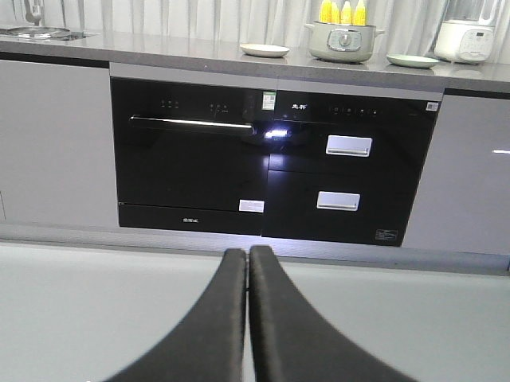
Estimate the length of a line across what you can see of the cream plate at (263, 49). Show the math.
Physical span ≈ 17.8 cm
Opposite edges: (240, 48), (287, 52)
Span in pixels = sqrt((287 - 240)^2 + (52 - 48)^2) = 47 px
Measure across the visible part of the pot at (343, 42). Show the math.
Physical span ≈ 24.5 cm
Opposite edges: (310, 40), (373, 45)
Span in pixels = sqrt((373 - 310)^2 + (45 - 40)^2) = 63 px
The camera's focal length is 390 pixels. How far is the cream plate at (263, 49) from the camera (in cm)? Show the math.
Depth = focal length * physical span / span in pixels = 390 * 17.8 / 47 = 147.7 cm
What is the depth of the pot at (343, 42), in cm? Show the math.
Depth = focal length * physical span / span in pixels = 390 * 24.5 / 63 = 151.7 cm
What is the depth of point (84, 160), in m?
1.511
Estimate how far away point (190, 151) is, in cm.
149.3
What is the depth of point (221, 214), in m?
1.612
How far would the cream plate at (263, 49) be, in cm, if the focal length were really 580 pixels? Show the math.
Depth = focal length * physical span / span in pixels = 580 * 17.8 / 47 = 219.7 cm
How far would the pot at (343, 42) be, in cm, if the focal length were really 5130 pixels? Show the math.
Depth = focal length * physical span / span in pixels = 5130 * 24.5 / 63 = 1995.0 cm
